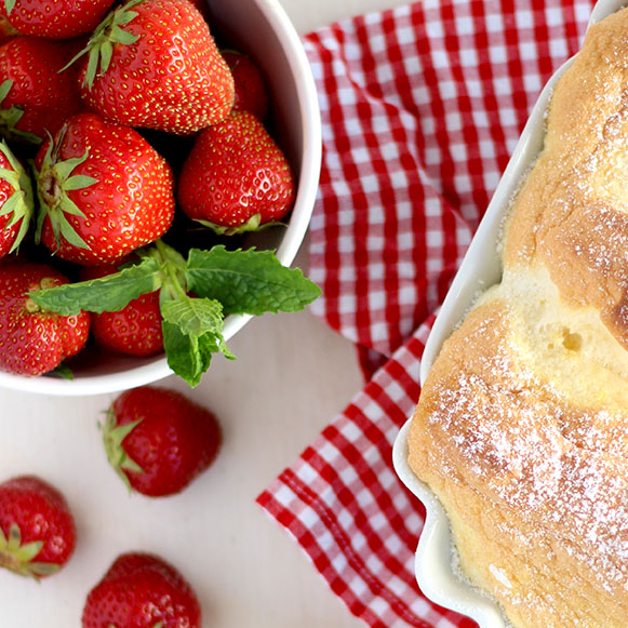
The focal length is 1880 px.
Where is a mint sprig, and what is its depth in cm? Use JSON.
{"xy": [190, 297], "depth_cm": 53.8}
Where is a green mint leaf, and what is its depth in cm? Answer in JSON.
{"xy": [248, 280], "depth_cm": 53.3}
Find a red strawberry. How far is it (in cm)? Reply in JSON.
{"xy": [157, 67], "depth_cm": 51.1}
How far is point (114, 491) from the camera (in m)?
0.648
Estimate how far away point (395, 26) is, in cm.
62.0
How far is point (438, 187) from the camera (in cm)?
62.9
